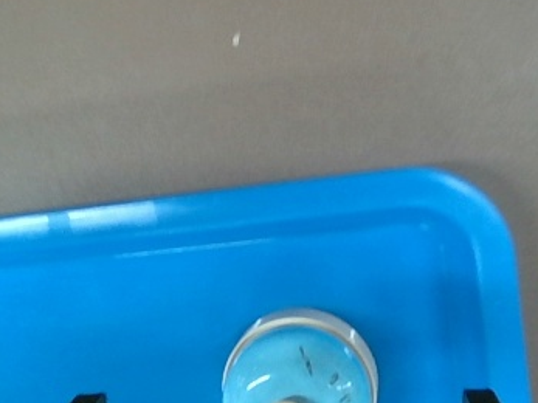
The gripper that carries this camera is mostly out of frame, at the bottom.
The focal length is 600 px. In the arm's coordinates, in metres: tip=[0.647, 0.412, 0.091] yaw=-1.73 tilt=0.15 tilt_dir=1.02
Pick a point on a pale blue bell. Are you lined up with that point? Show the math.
Pale blue bell: at (300, 394)
Where the gripper would land: (321, 324)
Gap right in the picture: about -0.006 m
Gap up in the picture: about -0.020 m
Picture right, in the arm's axes = (cos(yaw), sin(yaw)) = (cos(-1.73), sin(-1.73)) = (-0.159, -0.987)
Picture up, in the arm's axes = (-sin(yaw), cos(yaw)) = (0.987, -0.159)
Move = gap right * picture right + gap up * picture up = -0.006 * (-0.159, -0.987) + (-0.020) * (0.987, -0.159) = (-0.019, 0.009) m
Goal = tip + move = (0.647, 0.412) + (-0.019, 0.009) = (0.628, 0.421) m
Distance to move = sqrt((-0.019)^2 + 0.009^2) = 0.021 m
Lined up (within 0.02 m)? 0.021 >= 0.02, so no
